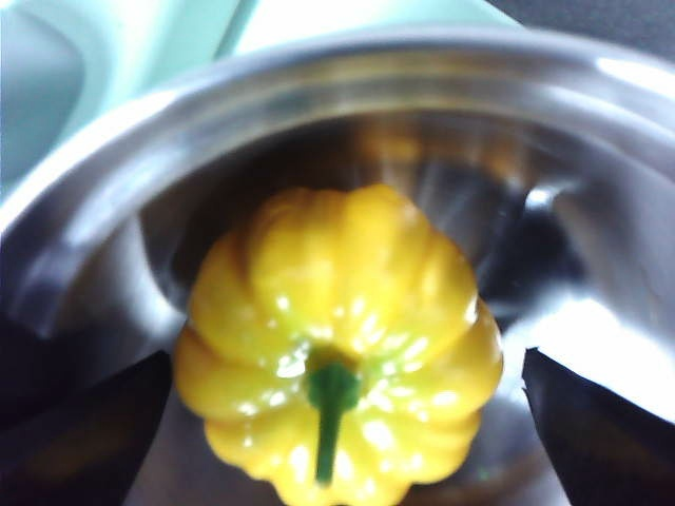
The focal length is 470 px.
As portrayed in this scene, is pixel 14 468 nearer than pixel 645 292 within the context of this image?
Yes

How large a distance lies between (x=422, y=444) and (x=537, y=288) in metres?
0.069

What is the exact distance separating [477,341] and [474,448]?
0.082 metres

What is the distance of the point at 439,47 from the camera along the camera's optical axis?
100 mm

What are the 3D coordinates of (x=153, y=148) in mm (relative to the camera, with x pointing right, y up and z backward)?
(-41, 22, -101)

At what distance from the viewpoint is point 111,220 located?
106 mm

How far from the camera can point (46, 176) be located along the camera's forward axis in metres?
0.094

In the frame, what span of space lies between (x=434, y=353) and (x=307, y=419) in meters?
0.030

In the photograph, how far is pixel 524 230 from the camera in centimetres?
14.1

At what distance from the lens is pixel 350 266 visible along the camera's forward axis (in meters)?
0.092

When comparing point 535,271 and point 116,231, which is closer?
point 116,231

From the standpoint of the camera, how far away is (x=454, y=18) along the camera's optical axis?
0.123 m

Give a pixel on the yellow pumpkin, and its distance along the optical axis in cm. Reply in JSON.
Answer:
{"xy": [338, 306], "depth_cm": 9.2}

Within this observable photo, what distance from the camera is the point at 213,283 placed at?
100mm

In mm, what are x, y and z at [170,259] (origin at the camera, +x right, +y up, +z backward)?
(-46, -2, -124)

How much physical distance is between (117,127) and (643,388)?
16.4 cm

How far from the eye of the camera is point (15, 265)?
9.3cm
